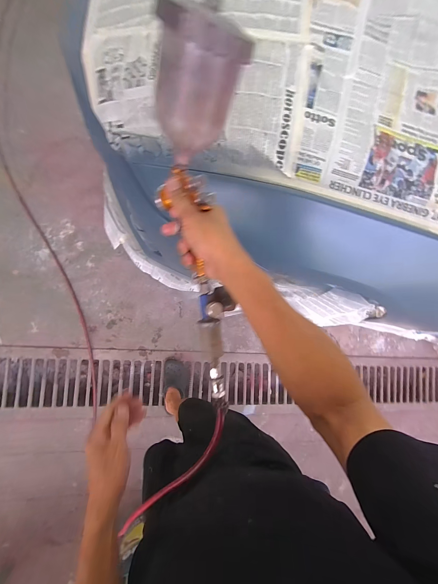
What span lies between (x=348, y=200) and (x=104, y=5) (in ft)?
2.64

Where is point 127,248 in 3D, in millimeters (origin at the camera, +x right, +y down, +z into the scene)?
(-449, -200, 1253)

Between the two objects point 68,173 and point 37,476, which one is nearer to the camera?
point 37,476

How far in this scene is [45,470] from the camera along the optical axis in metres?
1.18

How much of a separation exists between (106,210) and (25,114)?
0.81 metres

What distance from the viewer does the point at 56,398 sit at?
3.961 ft

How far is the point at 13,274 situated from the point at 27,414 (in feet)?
2.24

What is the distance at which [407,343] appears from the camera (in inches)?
62.57

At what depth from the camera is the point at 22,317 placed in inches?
47.87

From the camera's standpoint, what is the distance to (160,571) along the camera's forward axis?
28.5 centimetres

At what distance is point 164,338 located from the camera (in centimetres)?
131.2

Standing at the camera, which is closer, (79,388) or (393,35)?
(393,35)

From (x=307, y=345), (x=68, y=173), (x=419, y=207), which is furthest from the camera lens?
(x=68, y=173)

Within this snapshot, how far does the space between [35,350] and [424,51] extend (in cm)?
175.1

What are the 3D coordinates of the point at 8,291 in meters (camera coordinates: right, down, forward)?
(-1.022, 0.009, 1.230)

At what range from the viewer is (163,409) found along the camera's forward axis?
1.27m

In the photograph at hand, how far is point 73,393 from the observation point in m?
1.22

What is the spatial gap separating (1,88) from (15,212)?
29.64 inches

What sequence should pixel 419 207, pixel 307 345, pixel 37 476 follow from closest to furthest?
pixel 307 345
pixel 419 207
pixel 37 476

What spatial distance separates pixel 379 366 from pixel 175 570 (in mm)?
1629

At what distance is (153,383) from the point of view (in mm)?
1267

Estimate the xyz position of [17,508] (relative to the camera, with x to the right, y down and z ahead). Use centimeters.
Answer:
(-96.8, 104.8, 113.0)
